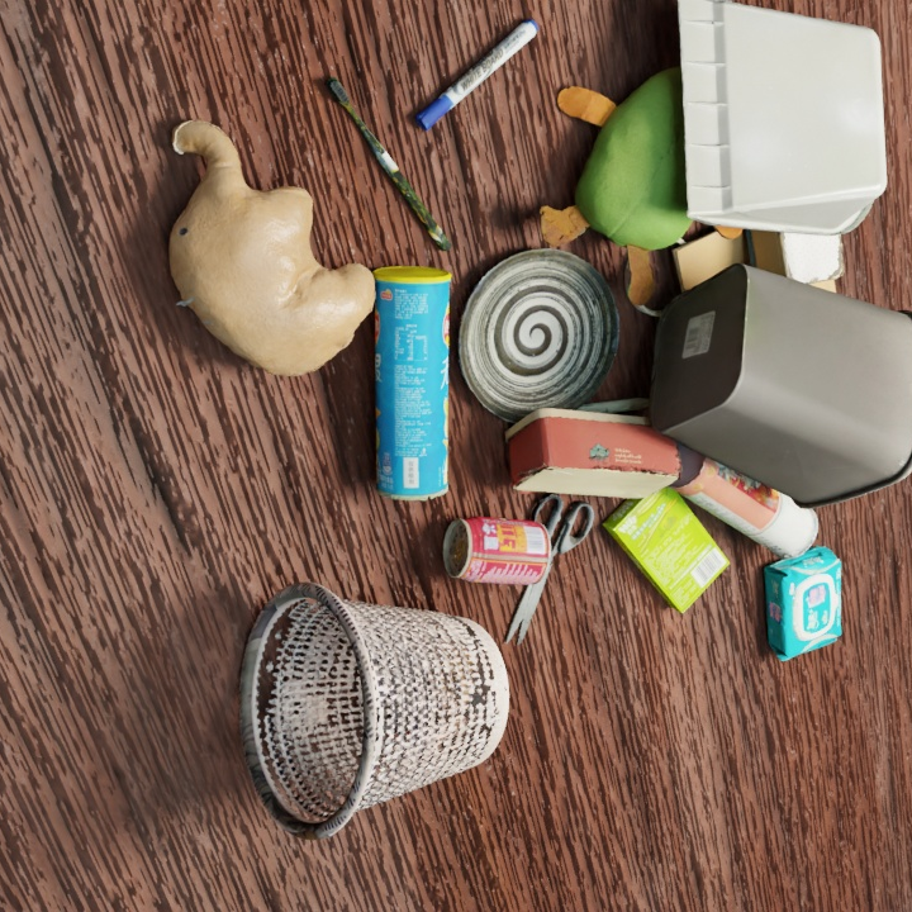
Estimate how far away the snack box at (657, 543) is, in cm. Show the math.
Edges: (627, 499), (705, 590)
Physical size across the view ~ 13.6 cm
Size in the image = sqrt((705 - 627)**2 + (590 - 499)**2) = 120 px
Focal length ~ 1160 px
Distance = focal length * physical size / size in the image = 1160 * 13.6 / 120 = 131.5 cm
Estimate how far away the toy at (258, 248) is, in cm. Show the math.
Edges: (171, 144), (375, 293)
Physical size across the view ~ 21.3 cm
Size in the image = sqrt((375 - 171)**2 + (293 - 144)**2) = 253 px
Distance = focal length * physical size / size in the image = 1160 * 21.3 / 253 = 97.7 cm
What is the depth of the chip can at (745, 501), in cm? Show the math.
Edges: (676, 451), (819, 528)
Physical size across the view ~ 18.4 cm
Size in the image = sqrt((819 - 676)**2 + (528 - 451)**2) = 162 px
Distance = focal length * physical size / size in the image = 1160 * 18.4 / 162 = 131.8 cm
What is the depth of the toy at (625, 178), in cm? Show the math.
Edges: (635, 89), (655, 316)
Physical size across the view ~ 22.4 cm
Size in the image = sqrt((655 - 635)**2 + (316 - 89)**2) = 228 px
Distance = focal length * physical size / size in the image = 1160 * 22.4 / 228 = 114.0 cm
